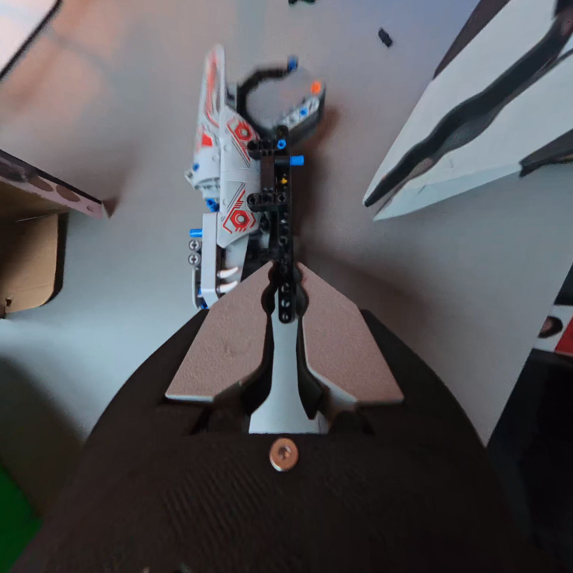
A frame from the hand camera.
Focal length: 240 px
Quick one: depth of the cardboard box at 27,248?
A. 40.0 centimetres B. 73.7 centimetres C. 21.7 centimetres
C. 21.7 centimetres

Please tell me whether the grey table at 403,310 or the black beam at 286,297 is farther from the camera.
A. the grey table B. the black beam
A. the grey table

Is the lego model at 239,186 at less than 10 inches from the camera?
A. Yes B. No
A. Yes

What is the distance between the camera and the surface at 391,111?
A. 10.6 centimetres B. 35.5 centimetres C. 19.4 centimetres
C. 19.4 centimetres

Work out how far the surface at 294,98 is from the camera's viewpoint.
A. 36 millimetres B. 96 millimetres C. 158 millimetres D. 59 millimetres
C. 158 millimetres

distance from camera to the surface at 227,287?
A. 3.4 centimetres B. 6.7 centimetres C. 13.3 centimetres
C. 13.3 centimetres

